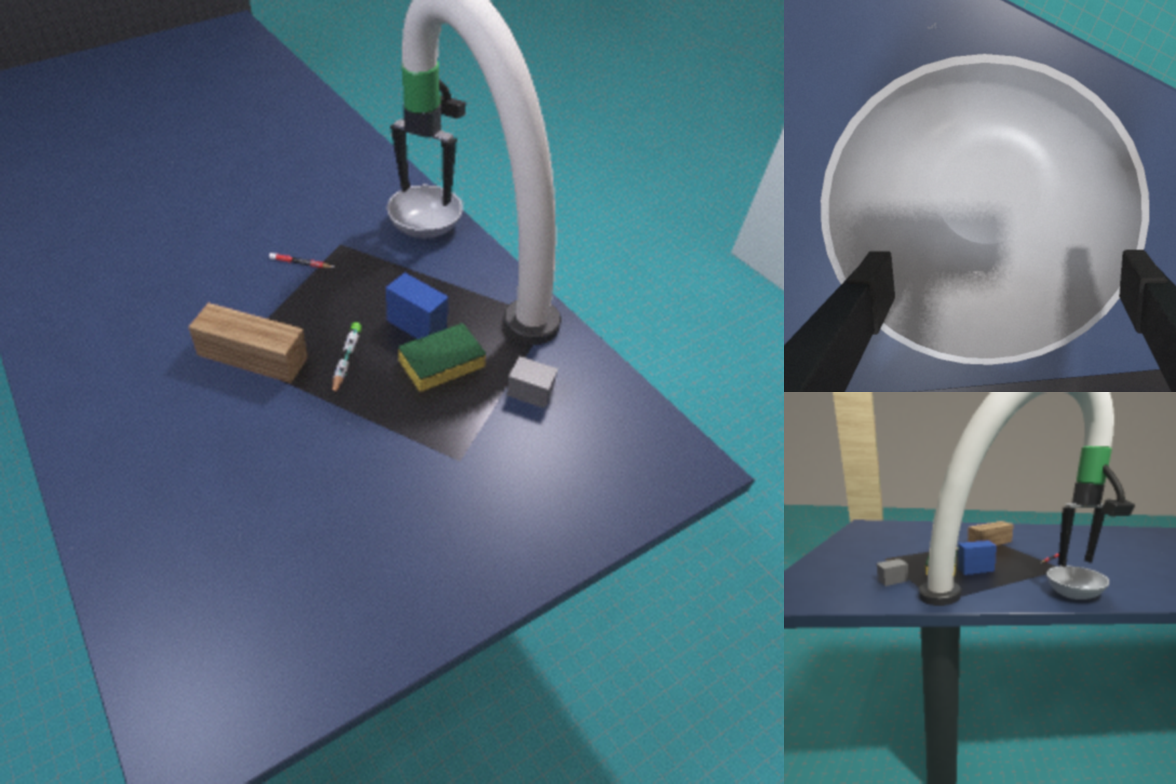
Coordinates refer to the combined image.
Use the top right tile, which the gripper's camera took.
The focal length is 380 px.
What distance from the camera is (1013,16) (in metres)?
0.173

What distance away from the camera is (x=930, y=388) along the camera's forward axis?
236mm

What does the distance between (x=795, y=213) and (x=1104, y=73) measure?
173mm

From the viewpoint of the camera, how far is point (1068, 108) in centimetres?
16.1

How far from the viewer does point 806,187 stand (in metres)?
0.201

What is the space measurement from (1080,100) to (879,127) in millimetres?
85

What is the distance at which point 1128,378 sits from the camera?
0.231m

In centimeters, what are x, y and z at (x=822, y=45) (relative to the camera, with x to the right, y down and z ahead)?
(-7.4, -7.1, 18.0)

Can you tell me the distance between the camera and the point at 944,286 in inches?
7.85

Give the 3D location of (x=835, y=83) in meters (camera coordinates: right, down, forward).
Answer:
(-0.070, -0.055, 0.185)

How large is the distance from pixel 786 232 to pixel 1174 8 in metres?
0.812

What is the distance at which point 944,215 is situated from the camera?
0.199 meters

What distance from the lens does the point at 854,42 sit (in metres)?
0.179

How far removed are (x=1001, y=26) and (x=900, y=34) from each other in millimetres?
48

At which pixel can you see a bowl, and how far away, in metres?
(987, 206), 0.197 metres
